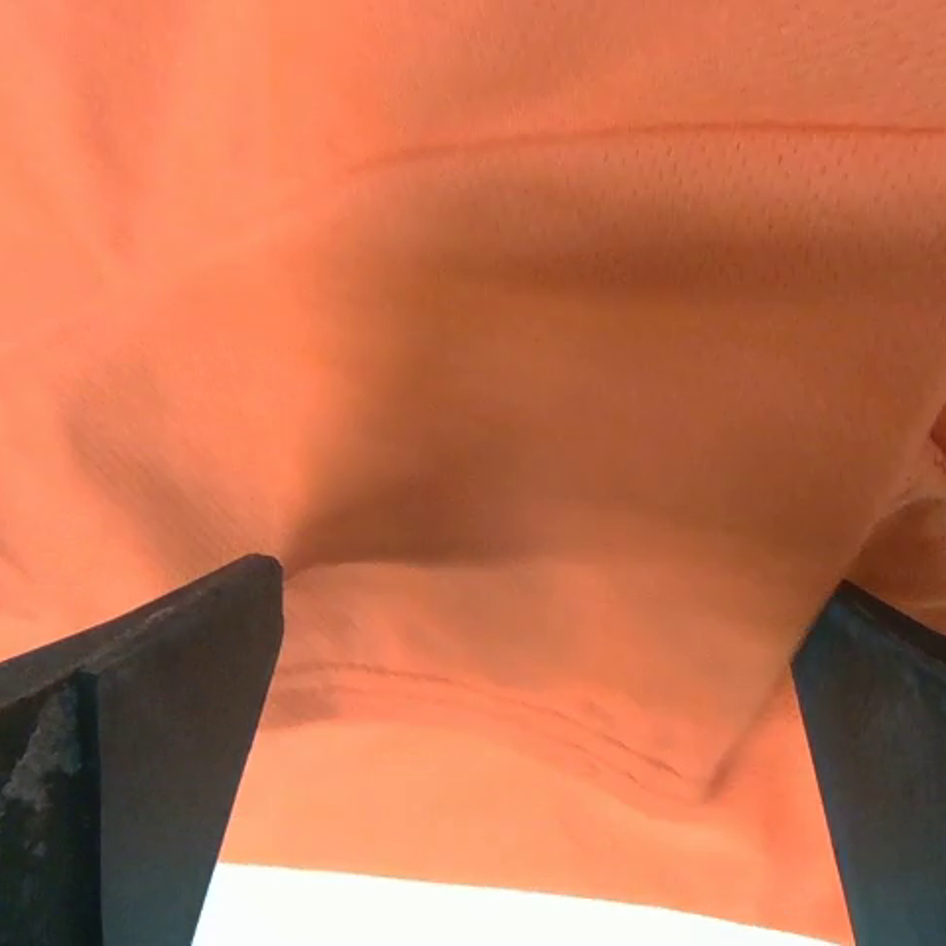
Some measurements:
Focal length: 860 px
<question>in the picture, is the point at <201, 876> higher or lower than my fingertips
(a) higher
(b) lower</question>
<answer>b</answer>
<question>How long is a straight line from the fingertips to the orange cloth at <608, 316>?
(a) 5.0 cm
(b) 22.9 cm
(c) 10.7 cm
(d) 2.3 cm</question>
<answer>a</answer>
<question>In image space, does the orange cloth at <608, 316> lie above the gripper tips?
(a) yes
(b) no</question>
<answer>a</answer>
